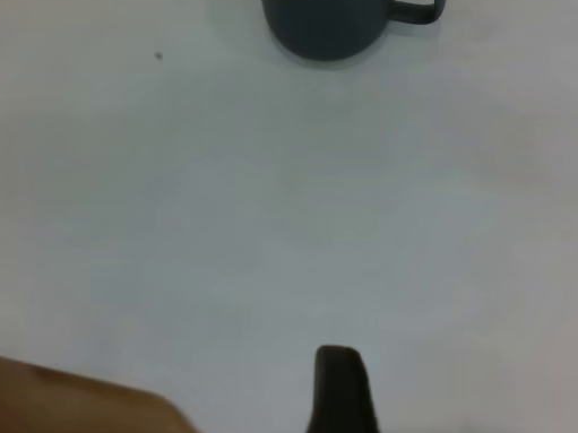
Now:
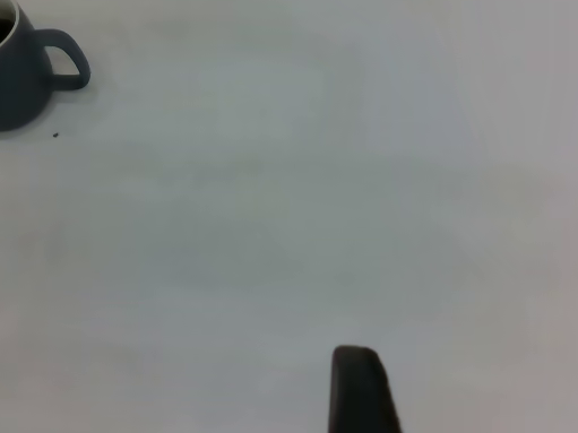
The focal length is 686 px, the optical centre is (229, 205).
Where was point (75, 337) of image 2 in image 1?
[176, 288]
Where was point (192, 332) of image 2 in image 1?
[297, 294]
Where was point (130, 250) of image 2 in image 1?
[235, 198]
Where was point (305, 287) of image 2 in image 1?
[425, 254]
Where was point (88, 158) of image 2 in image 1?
[194, 90]
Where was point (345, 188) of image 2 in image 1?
[482, 139]
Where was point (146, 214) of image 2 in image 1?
[253, 158]
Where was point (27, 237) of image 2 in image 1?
[129, 177]
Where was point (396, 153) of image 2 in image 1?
[549, 98]
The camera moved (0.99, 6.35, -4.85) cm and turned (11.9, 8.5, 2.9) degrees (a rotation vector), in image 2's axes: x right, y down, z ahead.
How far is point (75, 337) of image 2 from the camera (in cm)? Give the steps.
Same point in image 1: (176, 288)
Lens distortion: small
Corrected for the turn = (176, 288) rotated by (-11.9, -8.5, -2.9) degrees = (74, 448)
Parallax in y = 448 − 337 = 111 px
Pixels from centre = 448 − 205 = 243 px
Depth = (focal length × move down − pixels from centre × move ahead) / parallax = (686 × 6.35 − 243 × (-4.85)) / 111 = (4356.1 − (-1178.55)) / 111 = 5534.65 / 111 = 49.9 cm
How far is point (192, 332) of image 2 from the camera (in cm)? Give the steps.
Same point in image 1: (297, 294)
Lens distortion: small
Corrected for the turn = (297, 294) rotated by (-11.9, -8.5, -2.9) degrees = (204, 443)
Parallax in y = 443 − 332 = 111 px
Pixels from centre = 443 − 205 = 238 px
Depth = (focal length × move down − pixels from centre × move ahead) / parallax = (686 × 6.35 − 238 × (-4.85)) / 111 = (4356.1 − (-1154.3)) / 111 = 5510.4 / 111 = 49.6 cm
